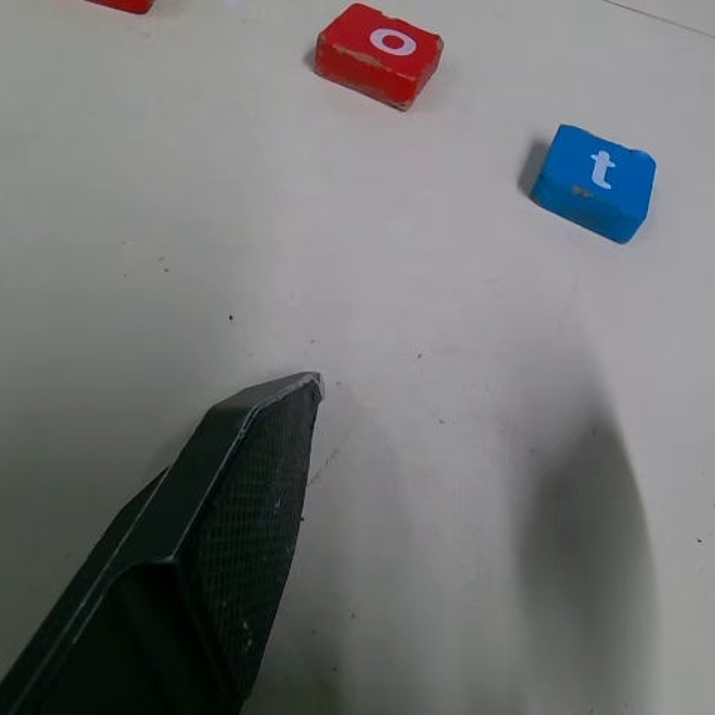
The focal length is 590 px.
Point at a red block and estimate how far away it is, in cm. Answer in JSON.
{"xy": [374, 52], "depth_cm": 16.5}
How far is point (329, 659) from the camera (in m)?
0.086
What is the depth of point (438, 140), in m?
0.175
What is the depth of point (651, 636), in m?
0.103
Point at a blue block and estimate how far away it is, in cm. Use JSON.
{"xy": [596, 182], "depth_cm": 15.7}
